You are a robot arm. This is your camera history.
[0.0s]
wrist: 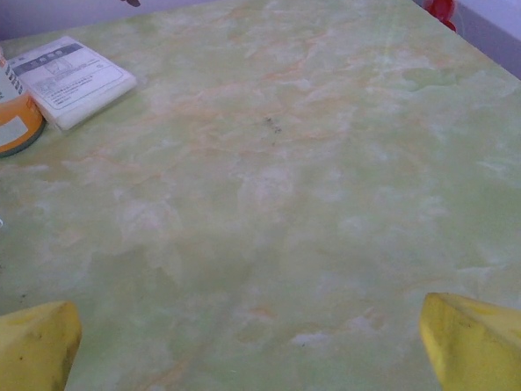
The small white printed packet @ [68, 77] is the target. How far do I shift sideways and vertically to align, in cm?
Left: 13.6 cm, up: 3.4 cm
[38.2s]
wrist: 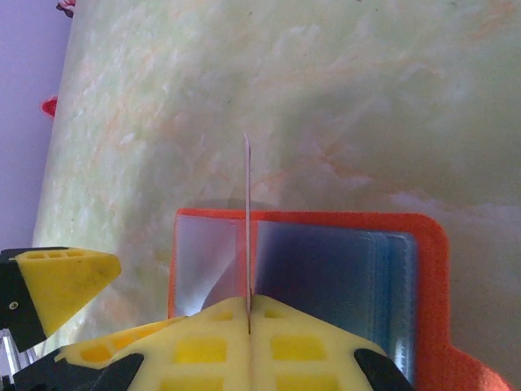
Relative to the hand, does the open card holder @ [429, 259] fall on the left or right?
Right
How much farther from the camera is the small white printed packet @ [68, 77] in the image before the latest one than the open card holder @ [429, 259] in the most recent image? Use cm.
16.6 cm
